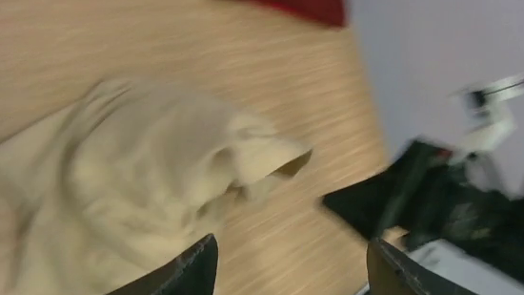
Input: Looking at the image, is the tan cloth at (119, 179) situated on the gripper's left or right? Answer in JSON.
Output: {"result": "left"}
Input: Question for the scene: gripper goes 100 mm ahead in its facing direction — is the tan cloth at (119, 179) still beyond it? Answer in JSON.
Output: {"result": true}
